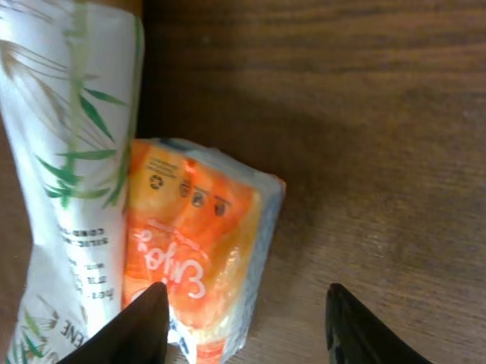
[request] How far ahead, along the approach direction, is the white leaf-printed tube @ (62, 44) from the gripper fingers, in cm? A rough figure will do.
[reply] 3cm.
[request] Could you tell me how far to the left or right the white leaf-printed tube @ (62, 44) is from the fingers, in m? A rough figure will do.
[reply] Left: 0.05m.
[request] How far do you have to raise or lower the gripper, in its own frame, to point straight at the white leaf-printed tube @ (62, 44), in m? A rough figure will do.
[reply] Up: 0.07m.
